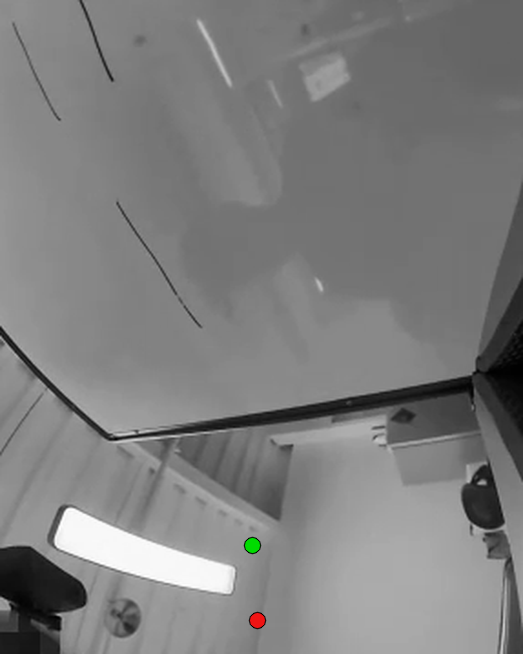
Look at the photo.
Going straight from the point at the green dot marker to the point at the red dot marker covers 2.7 feet.
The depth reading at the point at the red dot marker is 6.4 feet.
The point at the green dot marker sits 8.2 feet from the camera.
